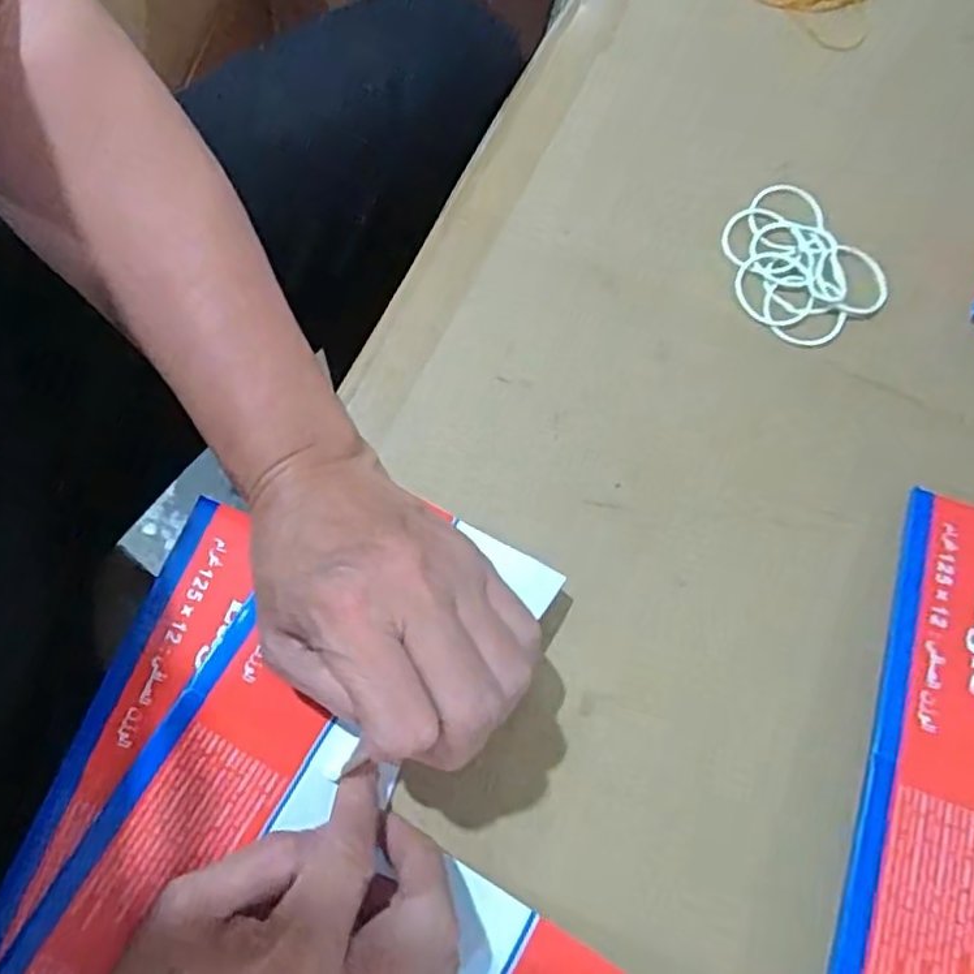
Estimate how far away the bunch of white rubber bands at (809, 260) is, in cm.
36.4
